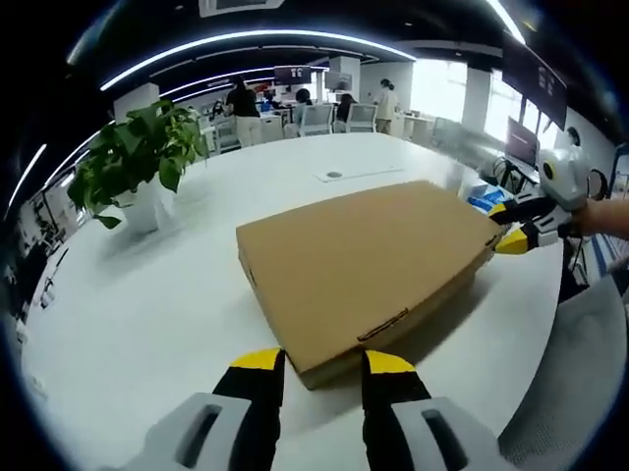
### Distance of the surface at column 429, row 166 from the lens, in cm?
64.2 cm

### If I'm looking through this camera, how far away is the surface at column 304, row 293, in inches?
5.2 in

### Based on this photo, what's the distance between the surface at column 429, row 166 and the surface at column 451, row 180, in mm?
377 mm

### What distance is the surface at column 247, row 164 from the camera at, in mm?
638 mm

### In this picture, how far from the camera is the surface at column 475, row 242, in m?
0.171 m

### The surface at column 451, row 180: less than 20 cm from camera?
No

